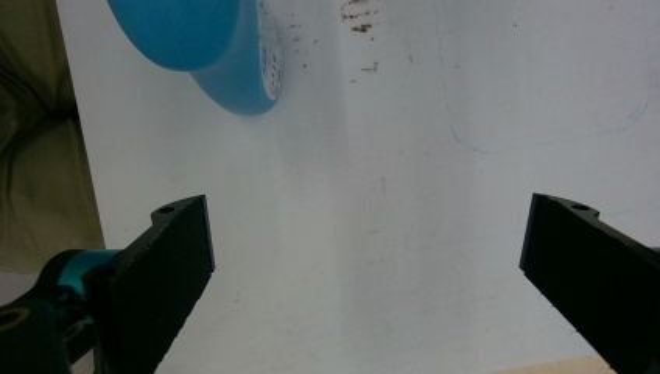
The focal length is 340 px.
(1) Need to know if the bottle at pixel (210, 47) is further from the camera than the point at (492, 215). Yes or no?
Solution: No.
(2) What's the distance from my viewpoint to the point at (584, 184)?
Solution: Somewhere near 11 in.
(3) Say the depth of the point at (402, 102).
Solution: The depth is 11 in.
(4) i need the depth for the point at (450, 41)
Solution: Roughly 11 in from the viewpoint.
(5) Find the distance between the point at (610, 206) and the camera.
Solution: I'd estimate 11 in.
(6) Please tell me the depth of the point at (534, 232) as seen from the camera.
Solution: Estimated at 4 in.
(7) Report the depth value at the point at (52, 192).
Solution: Close to 15 in.
